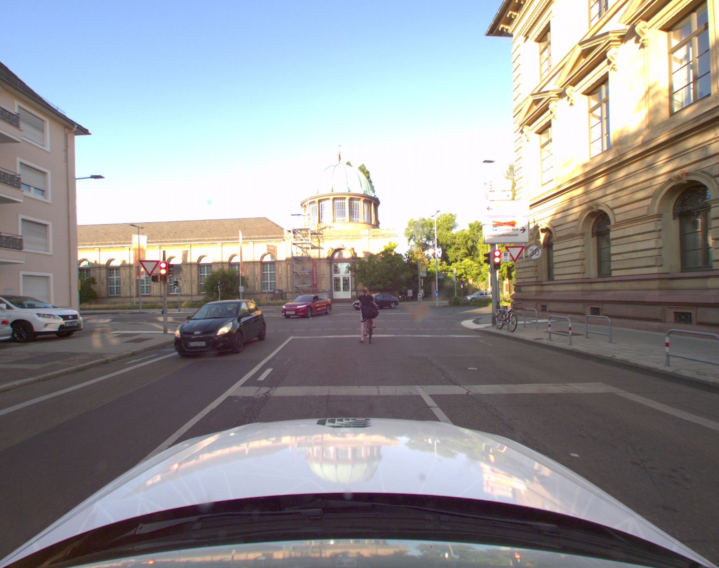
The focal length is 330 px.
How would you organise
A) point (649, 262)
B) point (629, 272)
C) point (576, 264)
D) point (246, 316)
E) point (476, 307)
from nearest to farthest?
point (246, 316) → point (649, 262) → point (629, 272) → point (576, 264) → point (476, 307)

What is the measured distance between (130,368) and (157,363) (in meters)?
0.55

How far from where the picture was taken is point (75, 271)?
695 inches

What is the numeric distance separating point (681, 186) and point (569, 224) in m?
4.23

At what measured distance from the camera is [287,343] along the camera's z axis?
10122 millimetres

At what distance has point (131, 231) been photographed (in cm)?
5227

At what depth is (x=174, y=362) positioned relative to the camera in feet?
25.3

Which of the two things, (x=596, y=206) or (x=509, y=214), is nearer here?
(x=596, y=206)

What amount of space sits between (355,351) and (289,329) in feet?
20.6

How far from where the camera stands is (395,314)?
75.9 feet

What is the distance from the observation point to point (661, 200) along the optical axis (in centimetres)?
1062

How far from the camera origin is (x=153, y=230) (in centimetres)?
5285

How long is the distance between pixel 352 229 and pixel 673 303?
42201 millimetres

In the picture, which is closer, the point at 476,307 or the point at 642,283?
the point at 642,283

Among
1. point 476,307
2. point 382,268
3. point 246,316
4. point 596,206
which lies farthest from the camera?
point 382,268

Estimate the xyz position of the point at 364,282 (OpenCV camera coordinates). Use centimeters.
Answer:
(50, -16, 4322)

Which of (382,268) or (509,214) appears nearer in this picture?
(509,214)

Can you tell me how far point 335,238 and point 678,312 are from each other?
4044 cm

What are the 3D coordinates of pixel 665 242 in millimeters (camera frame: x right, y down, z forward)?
(9307, -1227, 10702)

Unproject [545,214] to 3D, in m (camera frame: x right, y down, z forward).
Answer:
(8.61, -3.20, 15.96)

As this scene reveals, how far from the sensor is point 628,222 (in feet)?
38.3

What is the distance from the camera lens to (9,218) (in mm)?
14070

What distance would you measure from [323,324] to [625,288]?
11.8 m
